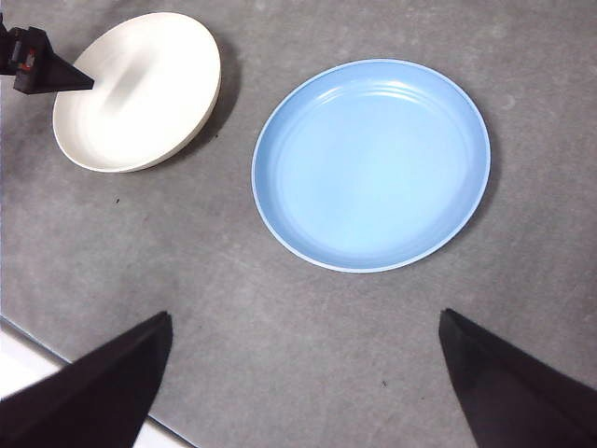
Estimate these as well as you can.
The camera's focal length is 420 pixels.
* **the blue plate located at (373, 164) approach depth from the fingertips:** 265 mm
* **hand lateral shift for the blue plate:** right by 60 mm
